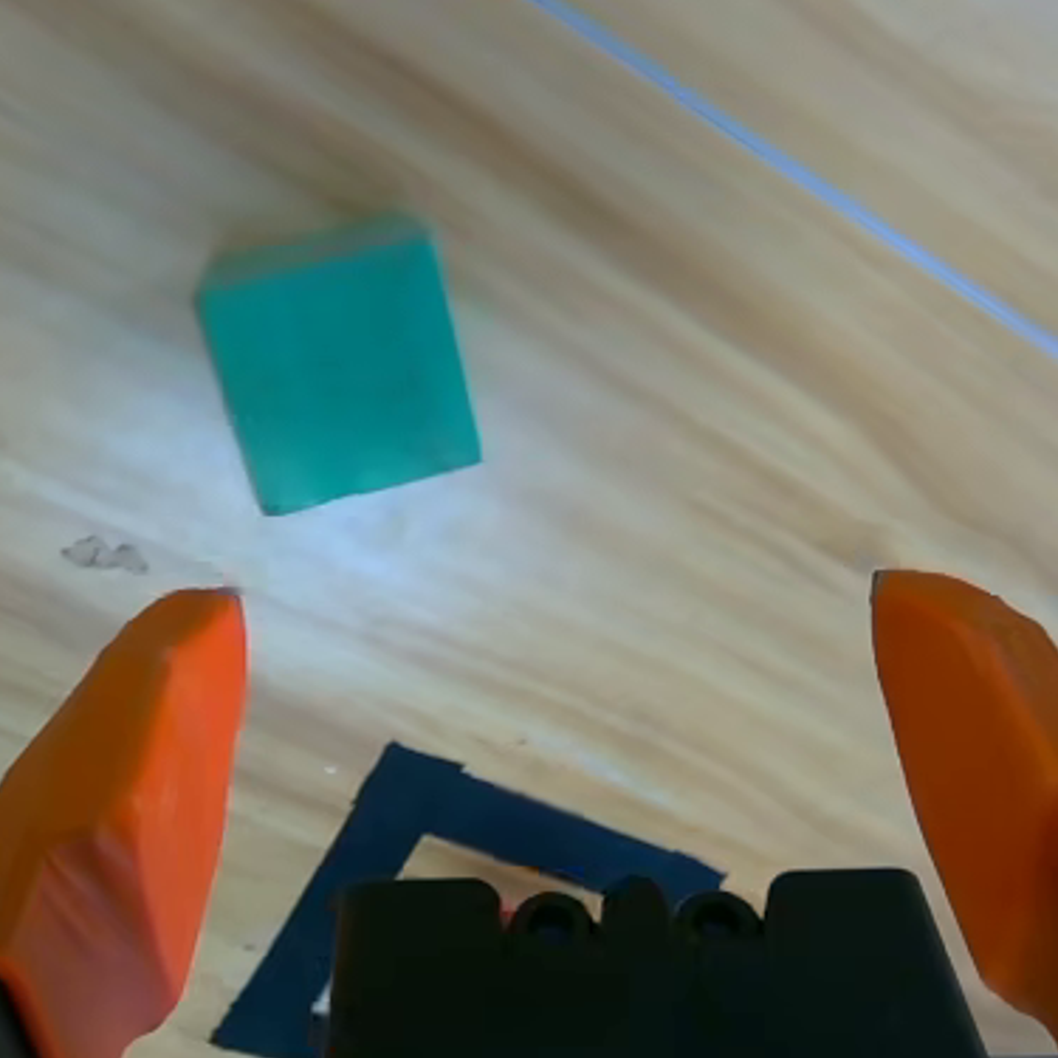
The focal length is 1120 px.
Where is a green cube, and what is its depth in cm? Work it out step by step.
Pixel: (328, 325)
Opposite edges: (224, 392), (451, 334)
Span in pixels = √((451 − 224)² + (392 − 334)²) = 234 px
Actual span ≈ 3.9 cm
Distance = focal length × actual span ÷ span in pixels = 1120 × 3.9 ÷ 234 = 18.7 cm
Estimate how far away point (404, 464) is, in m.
0.195
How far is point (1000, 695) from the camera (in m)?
0.109
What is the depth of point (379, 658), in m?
0.256
